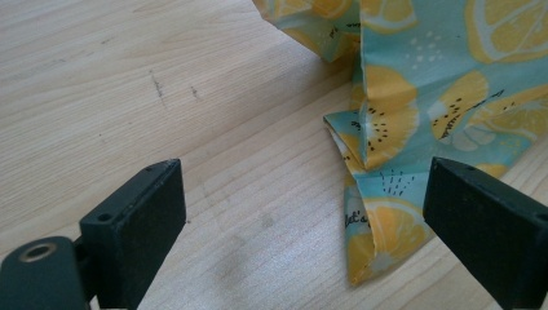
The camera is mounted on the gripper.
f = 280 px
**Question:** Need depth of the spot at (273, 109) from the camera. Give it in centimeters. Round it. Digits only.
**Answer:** 18

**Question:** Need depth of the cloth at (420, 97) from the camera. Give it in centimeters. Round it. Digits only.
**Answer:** 11

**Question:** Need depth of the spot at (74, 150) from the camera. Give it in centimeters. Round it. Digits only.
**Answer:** 17

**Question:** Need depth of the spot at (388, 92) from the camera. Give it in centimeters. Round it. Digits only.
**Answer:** 11

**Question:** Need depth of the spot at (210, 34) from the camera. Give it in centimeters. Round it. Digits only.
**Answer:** 22

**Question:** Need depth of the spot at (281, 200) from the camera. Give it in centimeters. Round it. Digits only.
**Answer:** 14

